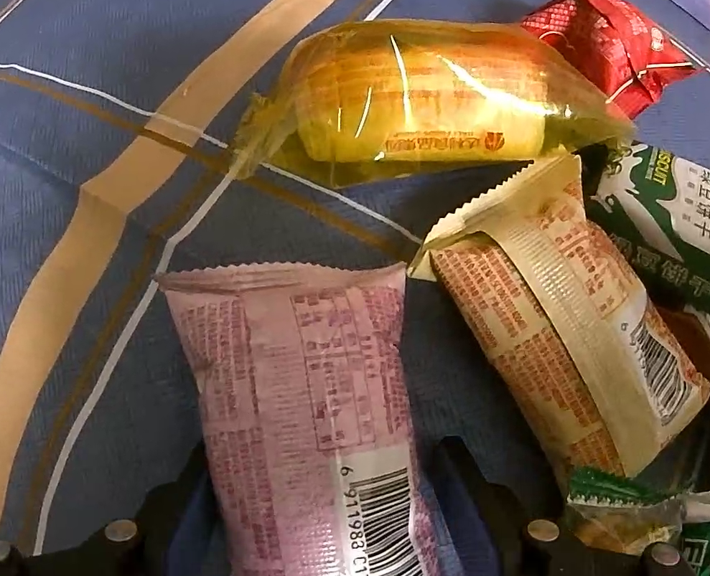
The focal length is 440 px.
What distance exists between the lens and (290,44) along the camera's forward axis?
0.16m

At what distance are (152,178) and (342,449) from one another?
111 mm

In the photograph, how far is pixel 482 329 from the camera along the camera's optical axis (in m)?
0.11

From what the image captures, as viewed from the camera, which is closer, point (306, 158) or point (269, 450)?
point (269, 450)

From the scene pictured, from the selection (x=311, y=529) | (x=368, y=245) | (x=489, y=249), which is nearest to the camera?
(x=311, y=529)

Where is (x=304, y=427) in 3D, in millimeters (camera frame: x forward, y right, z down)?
(86, -10, 28)

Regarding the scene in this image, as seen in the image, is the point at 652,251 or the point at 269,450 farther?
the point at 652,251

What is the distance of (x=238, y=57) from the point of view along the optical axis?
15.7 centimetres

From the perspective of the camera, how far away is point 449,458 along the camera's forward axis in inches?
3.88

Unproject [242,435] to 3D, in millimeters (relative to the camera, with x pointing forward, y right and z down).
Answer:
(84, -23, 30)

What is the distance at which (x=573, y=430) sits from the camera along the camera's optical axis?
99mm

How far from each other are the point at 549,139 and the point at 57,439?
17.6 cm

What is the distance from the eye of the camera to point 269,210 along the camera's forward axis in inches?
5.35

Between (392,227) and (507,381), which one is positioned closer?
(507,381)

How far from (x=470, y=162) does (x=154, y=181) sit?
0.336 ft

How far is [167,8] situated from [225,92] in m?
0.08

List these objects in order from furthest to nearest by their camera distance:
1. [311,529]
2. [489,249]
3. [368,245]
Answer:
[368,245]
[489,249]
[311,529]

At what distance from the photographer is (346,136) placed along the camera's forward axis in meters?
0.11

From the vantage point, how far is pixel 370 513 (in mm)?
83

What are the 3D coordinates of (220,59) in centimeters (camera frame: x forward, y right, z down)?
(15.7, -5.2, -9.4)

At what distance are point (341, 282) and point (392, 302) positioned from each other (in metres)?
0.01

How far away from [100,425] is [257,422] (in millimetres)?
65

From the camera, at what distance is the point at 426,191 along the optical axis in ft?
0.46
